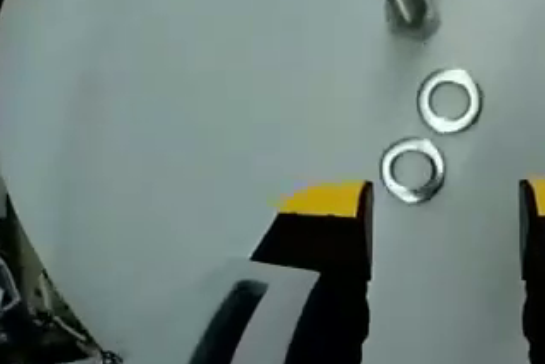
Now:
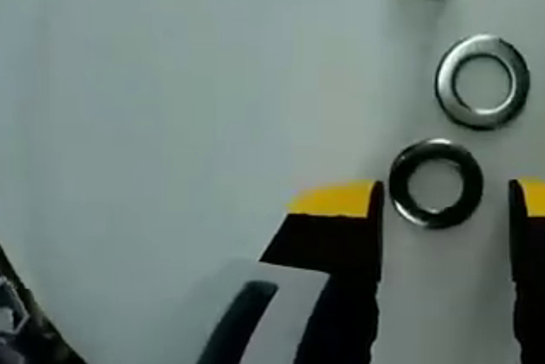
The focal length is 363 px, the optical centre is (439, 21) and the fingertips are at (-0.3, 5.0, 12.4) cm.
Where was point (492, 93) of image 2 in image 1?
[457, 109]
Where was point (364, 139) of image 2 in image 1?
[354, 143]
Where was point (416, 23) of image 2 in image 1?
[405, 58]
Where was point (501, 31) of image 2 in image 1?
[468, 65]
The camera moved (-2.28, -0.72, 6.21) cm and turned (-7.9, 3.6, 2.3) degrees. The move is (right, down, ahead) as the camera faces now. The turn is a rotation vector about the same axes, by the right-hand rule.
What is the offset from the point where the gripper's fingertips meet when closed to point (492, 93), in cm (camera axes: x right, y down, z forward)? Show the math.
Same point in image 1: (457, 109)
Lens distortion: small
Corrected for the turn = (457, 109) rotated by (7.9, -3.6, -2.3) degrees = (436, 57)
Parallax in x = 436 - 492 = -56 px
Pixels from centre = 436 - 439 = -3 px
Depth = (focal length * move right - pixels from centre * move ahead) / parallax = (363 * (-2.28) - (-3) * 6.21) / (-56) = (-827.64 - (-18.63)) / (-56) = -809.01 / (-56) = 14.4 cm
Right of the camera = (x - centre x) * depth / focal length = (492 - 439) * 14.4 / 363 = 2.1 cm
Down from the camera = (y - centre y) * depth / focal length = (93 - 21) * 14.4 / 363 = 2.9 cm
From the fingertips = (right, down, depth) - fingertips = (2.1, 2.9, 14.4) - (-0.3, 5.0, 12.4) = (2.4, -2.1, 2.0) cm
Would the fingertips close on that exact spot? no
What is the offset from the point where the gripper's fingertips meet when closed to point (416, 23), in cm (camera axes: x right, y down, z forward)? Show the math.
Same point in image 1: (405, 58)
Lens distortion: small
Corrected for the turn = (405, 58) rotated by (7.9, -3.6, -2.3) degrees = (383, 10)
Parallax in x = 383 - 416 = -33 px
Pixels from centre = 383 - 439 = -56 px
Depth = (focal length * move right - pixels from centre * move ahead) / parallax = (363 * (-2.28) - (-56) * 6.21) / (-33) = (-827.64 - (-347.76)) / (-33) = -479.88 / (-33) = 14.5 cm
Right of the camera = (x - centre x) * depth / focal length = (416 - 439) * 14.5 / 363 = -0.9 cm
Down from the camera = (y - centre y) * depth / focal length = (23 - 21) * 14.5 / 363 = 0.1 cm
From the fingertips = (right, down, depth) - fingertips = (-0.9, 0.1, 14.5) - (-0.3, 5.0, 12.4) = (-0.6, -4.9, 2.1) cm
Would the fingertips close on that exact spot? no
